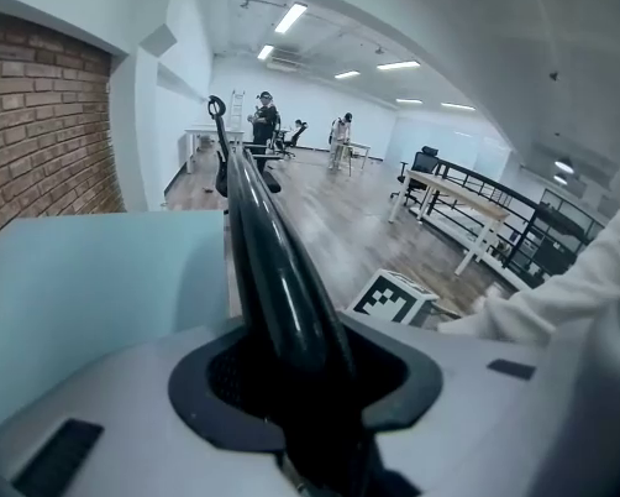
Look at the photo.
camera to point (390, 255) distance pls
Answer in a sentence. Point (390, 255) appears at a camera distance of 2.00 m.
Report the depth value at point (280, 198). Answer in a sentence. In camera coordinates, point (280, 198) has a depth of 2.60 m.
What's the z-distance of point (193, 233) from the camera? Answer in a sentence. From the viewpoint of this photo, point (193, 233) is 0.42 m away.
point (224, 282) further from lens than point (441, 230) No.
Between point (416, 259) and point (325, 200), which is at greater depth? Answer in a sentence. Between point (416, 259) and point (325, 200), the more distant from the lens is point (325, 200).
How far is point (280, 198) away from point (441, 230)? Answer in a sentence. The real-world distance between point (280, 198) and point (441, 230) is approximately 2.80 m.
Between point (224, 282) and point (325, 200), how far is it? Answer in a sentence. As the crow flies, point (325, 200) to point (224, 282) is 2.70 m.
